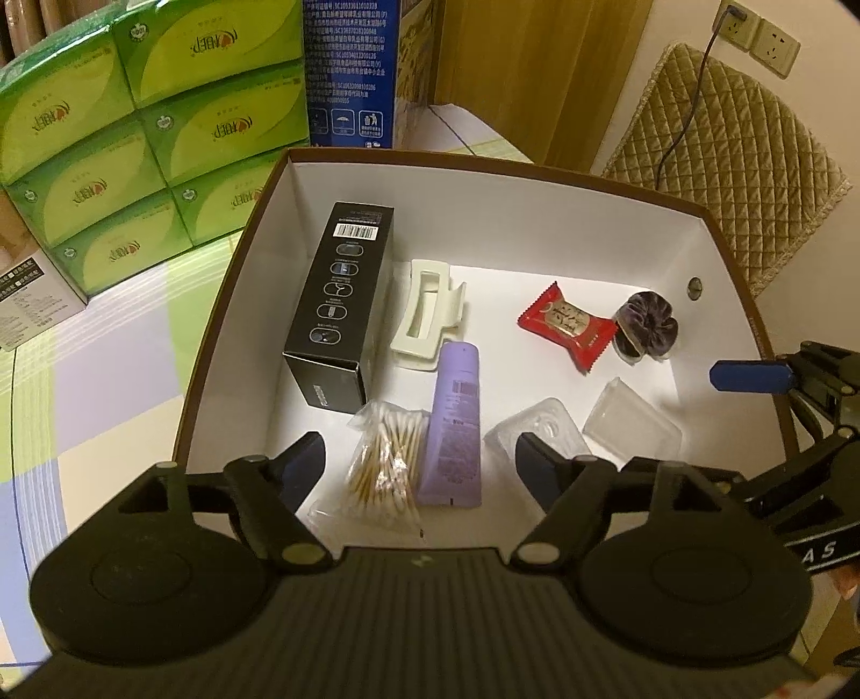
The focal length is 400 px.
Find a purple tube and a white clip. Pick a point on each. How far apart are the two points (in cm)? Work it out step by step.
Purple tube: at (452, 457), depth ≈ 24.7 cm
White clip: at (434, 307), depth ≈ 30.2 cm
Gap across the image ≈ 10.0 cm
Depth gap = 30.2 − 24.7 = 5.5 cm
Total distance = √(gap across the image² + depth gap²) = √(10.0² + 5.5²) = 11.4 cm
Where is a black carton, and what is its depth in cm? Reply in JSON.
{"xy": [329, 350], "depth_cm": 21.0}
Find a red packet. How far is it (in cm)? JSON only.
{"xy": [551, 316], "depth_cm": 30.4}
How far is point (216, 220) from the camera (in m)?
0.327
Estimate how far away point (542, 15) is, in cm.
43.5
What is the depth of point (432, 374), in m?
0.295
